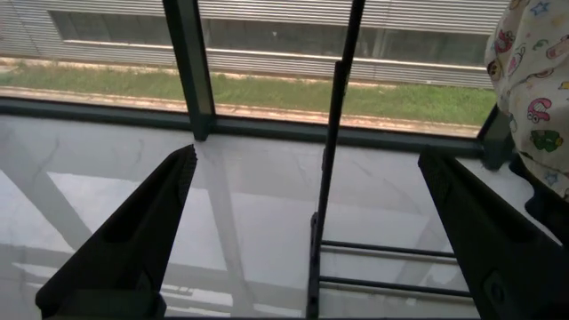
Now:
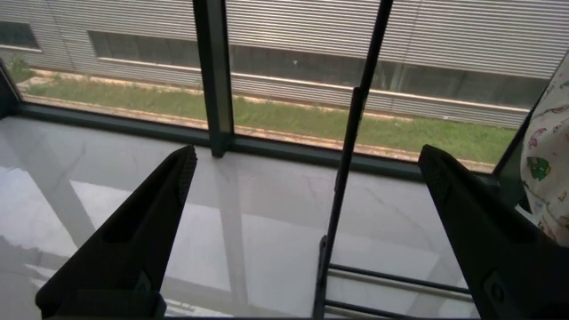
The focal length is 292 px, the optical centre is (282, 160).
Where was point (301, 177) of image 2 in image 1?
[288, 153]
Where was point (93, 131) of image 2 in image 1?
[69, 120]
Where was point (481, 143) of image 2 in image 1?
[465, 107]
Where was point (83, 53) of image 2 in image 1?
[46, 36]
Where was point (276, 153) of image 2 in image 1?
[261, 130]
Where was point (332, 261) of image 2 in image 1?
[323, 238]
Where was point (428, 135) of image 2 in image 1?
[411, 101]
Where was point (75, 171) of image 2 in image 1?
[51, 164]
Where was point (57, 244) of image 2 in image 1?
[43, 239]
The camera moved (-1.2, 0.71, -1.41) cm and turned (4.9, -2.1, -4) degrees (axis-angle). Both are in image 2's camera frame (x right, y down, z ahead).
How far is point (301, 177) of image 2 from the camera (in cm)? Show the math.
In image 1: (288, 153)
Lens distortion: small
With the camera's turn undone = (288, 153) rotated by (-4.9, 2.1, 4) degrees = (298, 179)
Disparity in x = 298 − 301 = -3 px, too small to triangulate
Depth by eye ≈ 127.7 cm
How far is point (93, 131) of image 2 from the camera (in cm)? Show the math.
In image 1: (69, 120)
Lens distortion: small
With the camera's turn undone = (69, 120) rotated by (-4.9, 2.1, 4) degrees = (89, 132)
Disparity in x = 89 − 93 = -4 px, too small to triangulate
Depth by eye ≈ 140.9 cm
